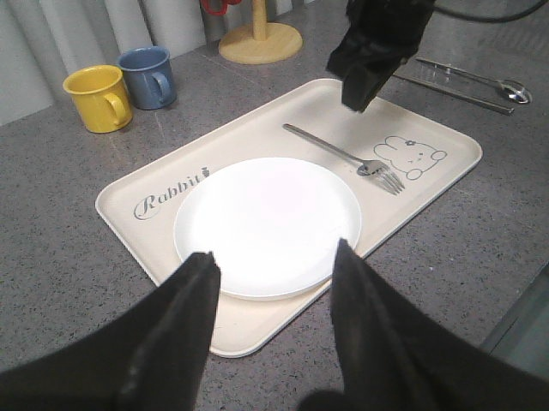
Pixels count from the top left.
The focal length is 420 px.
Someone sees this photo reflected in a mirror. Which half, right or left, should they look at to find the blue mug located at (146, 68)?
Right
As a diptych made by cutting this image in two, which panel omits the yellow mug located at (96, 89), right or left?
Right
